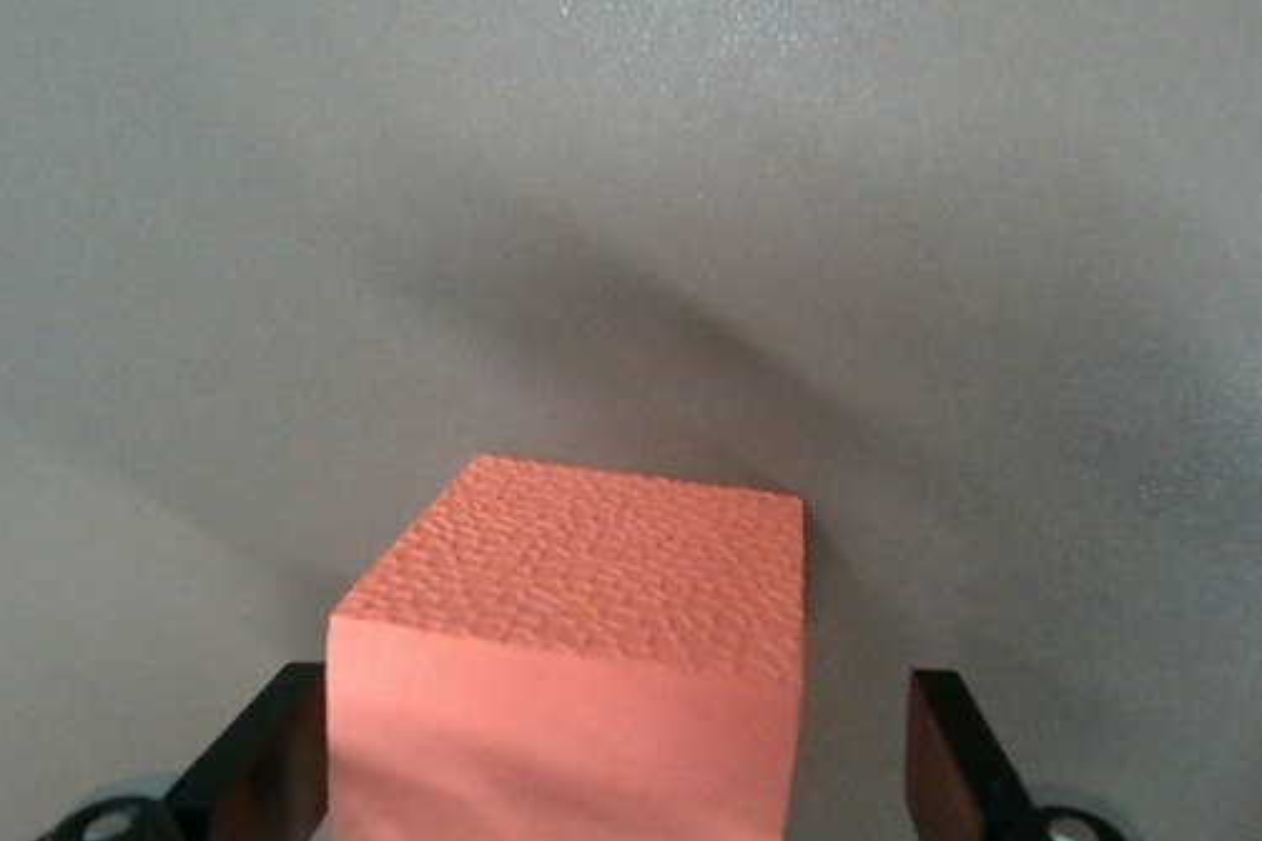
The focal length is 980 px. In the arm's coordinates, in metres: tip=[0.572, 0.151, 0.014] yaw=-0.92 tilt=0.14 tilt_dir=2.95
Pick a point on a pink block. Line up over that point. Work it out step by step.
Pink block: at (563, 666)
Where the gripper would land: (624, 717)
Error right in the image ≈ 0.000 m
Error up in the image ≈ 0.029 m
Image right, in the arm's axes = (cos(yaw), sin(yaw)) = (cos(-0.92), sin(-0.92)) = (0.606, -0.796)
Image up, in the arm's axes = (-sin(yaw), cos(yaw)) = (0.796, 0.606)
Move = error right × image right + error up × image up = 0.000 × (0.606, -0.796) + 0.029 × (0.796, 0.606) = (0.023, 0.018) m
New position = tip + move = (0.572, 0.151) + (0.023, 0.018) = (0.595, 0.169) m
Distance to move = √(0.023² + 0.018²) = 0.029 m
Already lined up (within 0.02 m)? 0.029 ≥ 0.02, so no
